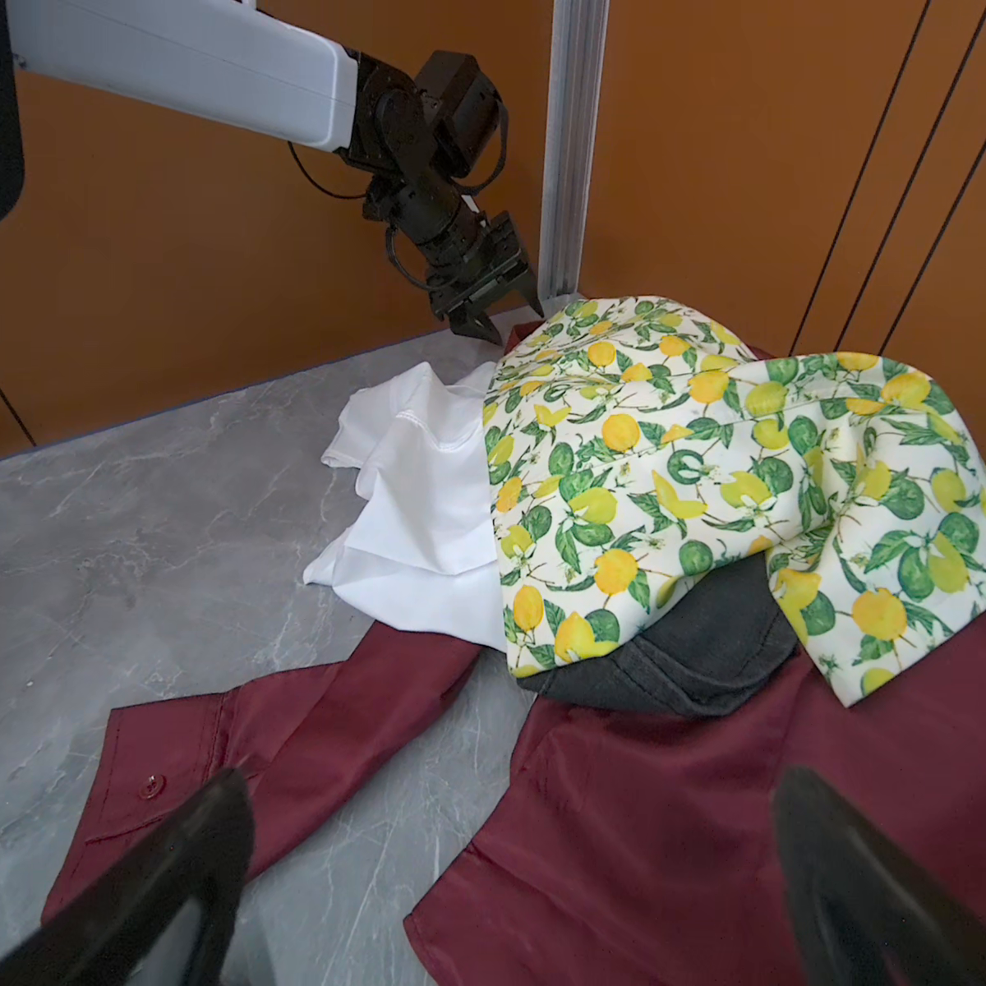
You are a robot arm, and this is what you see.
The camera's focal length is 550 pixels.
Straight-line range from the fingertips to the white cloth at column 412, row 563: 0.248 m.
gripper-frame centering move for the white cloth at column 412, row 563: Left by 0.058 m, then down by 0.107 m.
